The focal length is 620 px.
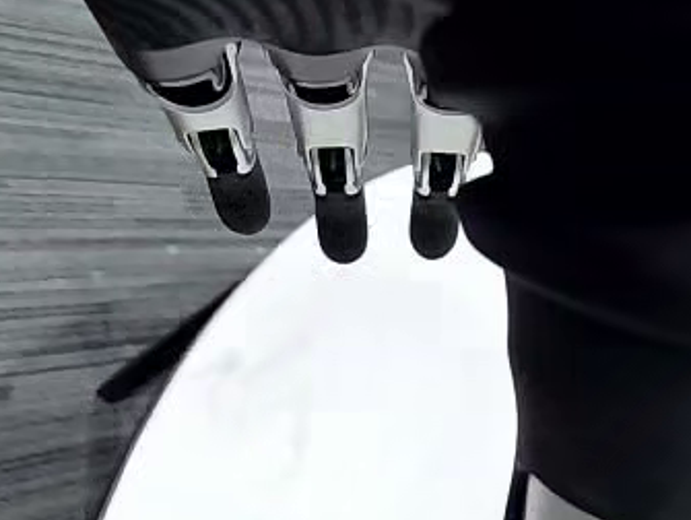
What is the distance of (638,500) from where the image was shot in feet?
0.20

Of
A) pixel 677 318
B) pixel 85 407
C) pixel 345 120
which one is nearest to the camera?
pixel 677 318

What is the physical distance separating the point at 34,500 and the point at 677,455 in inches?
25.21

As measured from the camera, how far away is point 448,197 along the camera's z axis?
17.9 cm

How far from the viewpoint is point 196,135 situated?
0.17 metres

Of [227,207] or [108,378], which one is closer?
[227,207]

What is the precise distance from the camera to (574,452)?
6.5cm

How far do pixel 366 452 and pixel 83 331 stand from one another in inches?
16.30

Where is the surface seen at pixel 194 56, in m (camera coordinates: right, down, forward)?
(-0.025, -0.035, 0.121)

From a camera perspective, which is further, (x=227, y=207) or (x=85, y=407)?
(x=85, y=407)

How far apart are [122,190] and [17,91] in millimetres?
125

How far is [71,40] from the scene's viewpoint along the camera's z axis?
74.0 centimetres

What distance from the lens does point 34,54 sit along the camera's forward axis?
28.27 inches

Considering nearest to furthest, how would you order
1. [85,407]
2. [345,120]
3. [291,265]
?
[345,120] < [291,265] < [85,407]

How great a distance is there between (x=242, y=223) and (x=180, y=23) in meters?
0.11

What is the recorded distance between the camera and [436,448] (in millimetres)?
346

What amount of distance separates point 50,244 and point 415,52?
64.7 centimetres

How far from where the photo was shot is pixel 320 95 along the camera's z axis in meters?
0.17

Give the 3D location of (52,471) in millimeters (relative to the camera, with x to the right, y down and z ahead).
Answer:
(-258, 192, 600)

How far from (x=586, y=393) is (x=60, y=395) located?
0.64 m

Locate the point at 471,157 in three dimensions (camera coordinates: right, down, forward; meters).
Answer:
(0.033, -0.026, 0.165)

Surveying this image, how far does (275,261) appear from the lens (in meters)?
0.32
